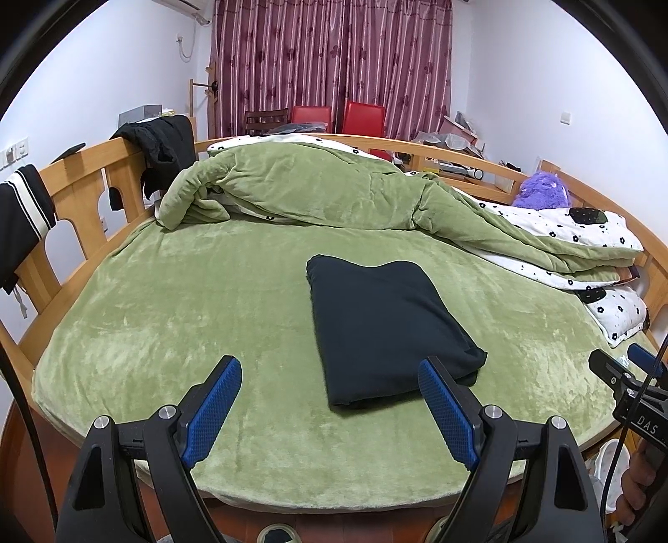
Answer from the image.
> Depth estimate for the bunched green duvet at 326,192, please. (in centimeters)
80.9
> distance from camera to the green bed cover at 167,318? (in centimeters)
46.2
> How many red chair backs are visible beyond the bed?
Two red chair backs
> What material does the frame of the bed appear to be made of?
Light-coloured wood
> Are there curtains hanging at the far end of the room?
Yes, patterned curtains hang at the far end of the room.
